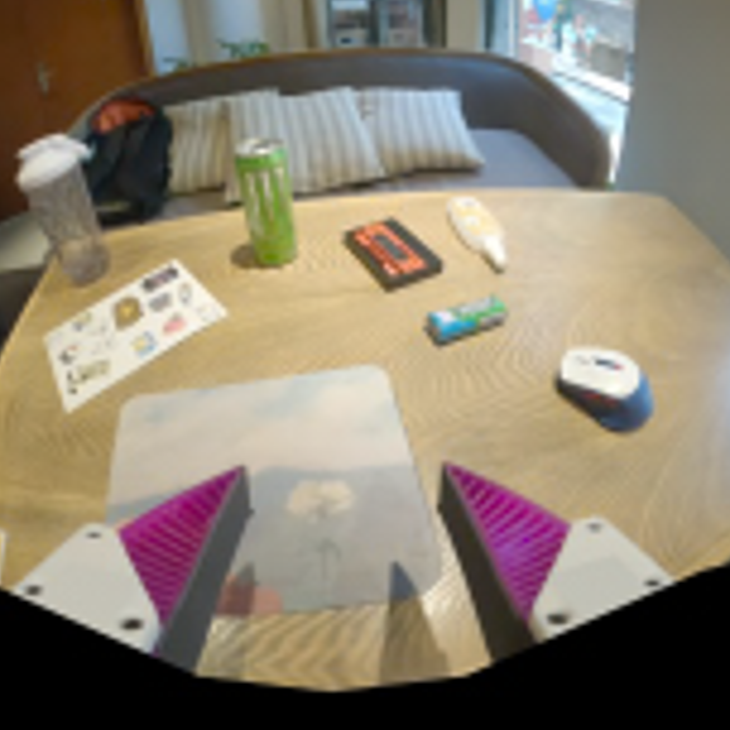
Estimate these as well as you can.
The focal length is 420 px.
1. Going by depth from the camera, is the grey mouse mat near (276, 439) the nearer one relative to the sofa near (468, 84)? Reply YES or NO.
YES
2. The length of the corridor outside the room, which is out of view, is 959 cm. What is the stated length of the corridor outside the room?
959 cm
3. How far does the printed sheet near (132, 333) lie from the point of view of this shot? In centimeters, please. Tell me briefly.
The printed sheet near (132, 333) sits about 43.7cm away.
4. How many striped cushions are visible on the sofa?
Three
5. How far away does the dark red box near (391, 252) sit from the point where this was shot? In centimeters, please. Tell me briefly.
Around 49.9cm.
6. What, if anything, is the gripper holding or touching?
Nothing
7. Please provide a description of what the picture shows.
A two-fingered gripper is positioned over a wooden table bearing various small items, including a can, a sticker sheet, a computer mouse and a mat, with a cushioned sofa in the background.
